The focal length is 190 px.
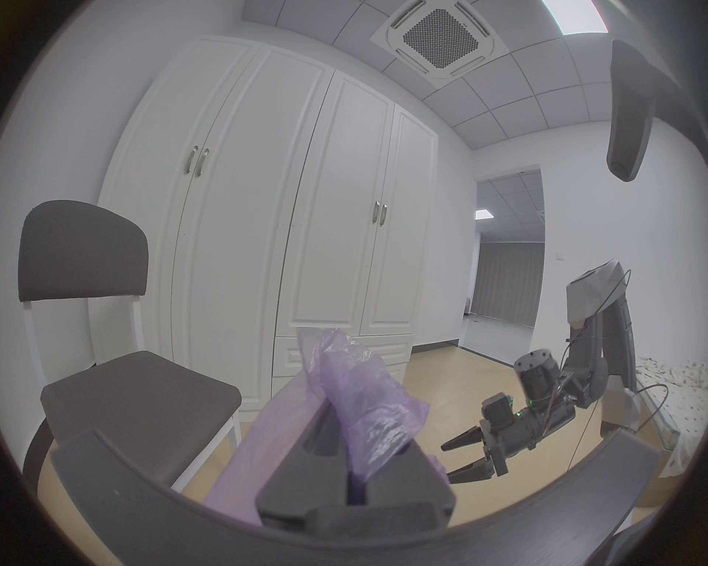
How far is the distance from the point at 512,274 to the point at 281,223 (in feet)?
20.030

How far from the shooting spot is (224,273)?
59.8cm

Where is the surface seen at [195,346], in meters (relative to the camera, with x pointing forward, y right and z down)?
(0.564, -0.585, 0.233)

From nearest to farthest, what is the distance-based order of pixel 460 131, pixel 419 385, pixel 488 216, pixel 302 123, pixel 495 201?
pixel 302 123 < pixel 419 385 < pixel 460 131 < pixel 495 201 < pixel 488 216

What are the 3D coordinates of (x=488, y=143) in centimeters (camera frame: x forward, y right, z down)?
(201.6, 196.0, -205.0)

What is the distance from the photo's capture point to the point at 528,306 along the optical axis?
4083 mm

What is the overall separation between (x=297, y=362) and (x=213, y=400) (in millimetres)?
485

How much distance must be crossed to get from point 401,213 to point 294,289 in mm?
661

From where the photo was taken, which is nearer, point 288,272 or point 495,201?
point 288,272

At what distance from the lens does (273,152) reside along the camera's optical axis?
0.615 meters

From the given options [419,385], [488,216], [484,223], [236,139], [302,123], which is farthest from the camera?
[484,223]

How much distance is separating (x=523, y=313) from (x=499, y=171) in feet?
13.685

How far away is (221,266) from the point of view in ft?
1.931

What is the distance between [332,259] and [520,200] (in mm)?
4586

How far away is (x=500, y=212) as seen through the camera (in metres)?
3.834

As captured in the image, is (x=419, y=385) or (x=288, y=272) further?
(x=419, y=385)

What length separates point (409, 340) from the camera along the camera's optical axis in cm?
108.7

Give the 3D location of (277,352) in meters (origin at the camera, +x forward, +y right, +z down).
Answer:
(0.724, -0.313, 0.281)

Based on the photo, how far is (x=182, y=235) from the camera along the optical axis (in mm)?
506

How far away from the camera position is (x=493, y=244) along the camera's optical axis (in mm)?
5041

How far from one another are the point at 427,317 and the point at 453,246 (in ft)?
3.009

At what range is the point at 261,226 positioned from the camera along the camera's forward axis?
2.110 ft
